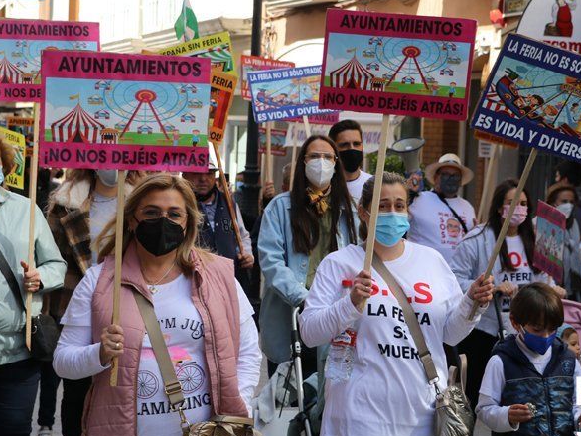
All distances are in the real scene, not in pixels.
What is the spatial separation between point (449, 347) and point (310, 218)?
221 centimetres

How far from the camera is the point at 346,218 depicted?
719cm

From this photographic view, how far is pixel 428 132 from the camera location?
1949cm

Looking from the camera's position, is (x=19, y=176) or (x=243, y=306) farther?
(x=19, y=176)

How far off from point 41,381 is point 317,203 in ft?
9.96

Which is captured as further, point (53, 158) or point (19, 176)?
point (19, 176)

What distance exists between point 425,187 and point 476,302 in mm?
10966

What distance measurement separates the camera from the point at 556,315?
5.98 metres

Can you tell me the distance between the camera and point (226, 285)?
4.99 meters

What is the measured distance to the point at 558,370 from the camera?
5.95 m

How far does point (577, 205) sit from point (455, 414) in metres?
6.41

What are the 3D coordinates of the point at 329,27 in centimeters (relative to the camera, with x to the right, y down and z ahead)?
(17, -86, 580)

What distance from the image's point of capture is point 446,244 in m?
9.82

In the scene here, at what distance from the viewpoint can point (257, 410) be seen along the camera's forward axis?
632 centimetres

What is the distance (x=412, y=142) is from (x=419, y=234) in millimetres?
6172

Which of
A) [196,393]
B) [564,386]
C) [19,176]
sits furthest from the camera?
[19,176]

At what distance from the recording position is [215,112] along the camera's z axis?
9.77 meters

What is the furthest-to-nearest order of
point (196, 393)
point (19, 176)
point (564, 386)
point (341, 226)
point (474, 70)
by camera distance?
point (474, 70) > point (19, 176) > point (341, 226) > point (564, 386) > point (196, 393)

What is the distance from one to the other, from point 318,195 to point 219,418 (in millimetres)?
2623

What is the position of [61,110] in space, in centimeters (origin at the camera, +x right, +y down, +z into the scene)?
(-93, -44, 519)

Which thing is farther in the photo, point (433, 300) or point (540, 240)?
point (540, 240)

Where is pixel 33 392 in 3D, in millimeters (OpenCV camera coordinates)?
(-1248, 848, 6182)

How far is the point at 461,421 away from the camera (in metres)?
5.20
